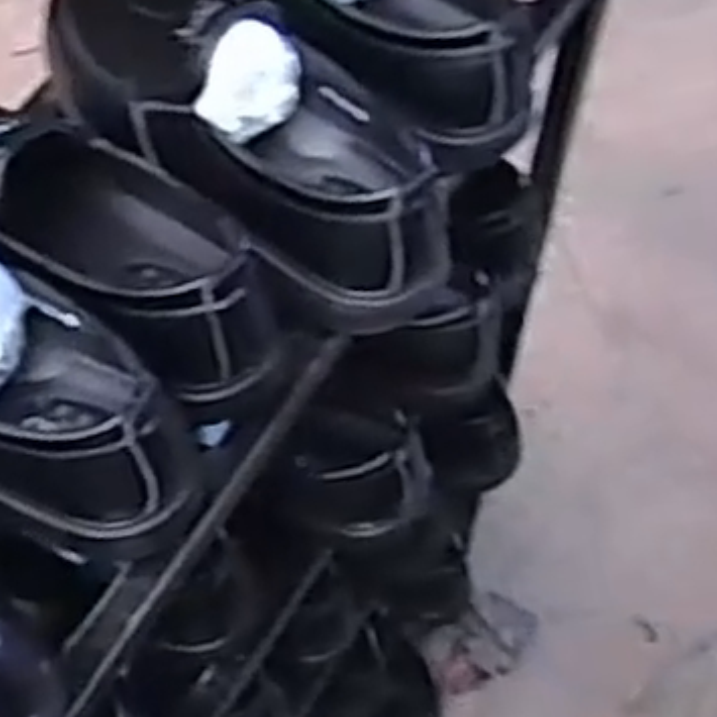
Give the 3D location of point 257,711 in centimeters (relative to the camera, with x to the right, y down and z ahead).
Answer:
(-7.1, 25.2, 95.9)

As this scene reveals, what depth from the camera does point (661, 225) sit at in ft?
7.456

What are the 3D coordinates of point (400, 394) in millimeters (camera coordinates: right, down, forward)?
(26, 24, 881)

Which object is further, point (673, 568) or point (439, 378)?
point (673, 568)

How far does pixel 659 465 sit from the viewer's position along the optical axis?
204.7 cm

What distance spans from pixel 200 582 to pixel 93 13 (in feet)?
1.024

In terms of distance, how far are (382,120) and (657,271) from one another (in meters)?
1.720

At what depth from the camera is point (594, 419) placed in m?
2.087

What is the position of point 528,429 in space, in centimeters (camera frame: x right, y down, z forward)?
(25.8, 11.0, 213.2)

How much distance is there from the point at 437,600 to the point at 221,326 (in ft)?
2.680

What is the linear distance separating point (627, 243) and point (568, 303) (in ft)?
0.925

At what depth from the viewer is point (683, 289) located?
2.299 m

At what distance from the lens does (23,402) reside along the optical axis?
1.975 ft

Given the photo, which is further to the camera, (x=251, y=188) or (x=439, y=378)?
(x=439, y=378)

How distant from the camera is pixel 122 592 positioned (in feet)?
1.929

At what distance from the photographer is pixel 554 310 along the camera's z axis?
2097 mm

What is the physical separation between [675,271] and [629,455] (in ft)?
1.261

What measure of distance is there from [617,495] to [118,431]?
1616mm

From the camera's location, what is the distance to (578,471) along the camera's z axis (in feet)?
6.881

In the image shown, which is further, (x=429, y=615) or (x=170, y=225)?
(x=429, y=615)

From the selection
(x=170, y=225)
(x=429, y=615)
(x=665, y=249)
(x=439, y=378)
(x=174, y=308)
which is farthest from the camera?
(x=665, y=249)

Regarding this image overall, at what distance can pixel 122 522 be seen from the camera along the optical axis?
577mm

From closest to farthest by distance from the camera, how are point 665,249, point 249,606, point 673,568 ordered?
1. point 249,606
2. point 673,568
3. point 665,249
